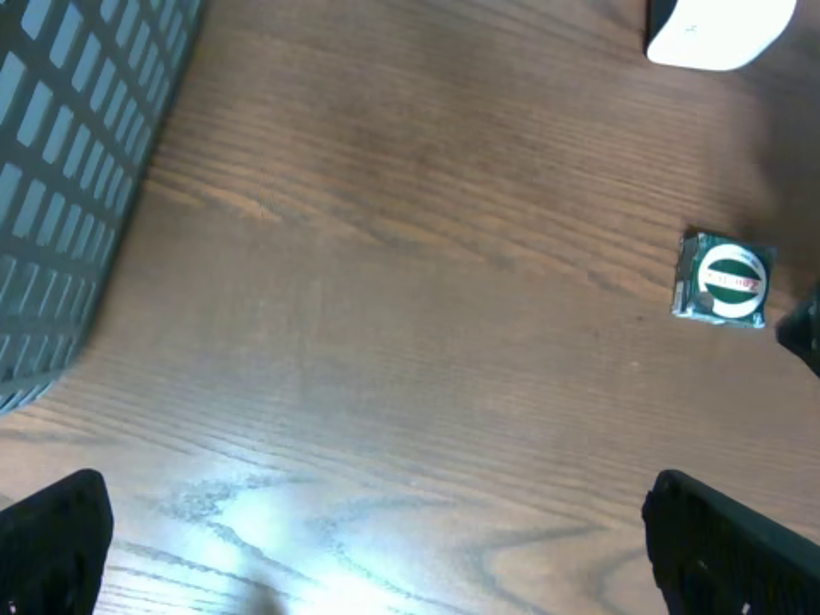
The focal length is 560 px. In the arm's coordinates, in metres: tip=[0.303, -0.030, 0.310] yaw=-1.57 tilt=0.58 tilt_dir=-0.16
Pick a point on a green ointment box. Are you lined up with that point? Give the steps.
Green ointment box: pixel (723, 270)
Spot straight below the gripper: (325, 400)
Offset right in the picture ≈ 0.311 m
Offset up in the picture ≈ 0.103 m
Picture right, in the arm's axes = (cos(yaw), sin(yaw)) = (cos(-1.57), sin(-1.57)) = (0.001, -1.000)
Picture up, in the arm's axes = (-sin(yaw), cos(yaw)) = (1.000, 0.001)
Move = offset right · picture right + offset up · picture up = 0.311 · (0.001, -1.000) + 0.103 · (1.000, 0.001) = (0.103, -0.311) m
New position = tip + move = (0.303, -0.030) + (0.103, -0.311) = (0.406, -0.341) m
Distance to move = √(0.103² + (-0.311)²) = 0.328 m
Lined up (within 0.02 m)? 0.328 ≥ 0.02, so no
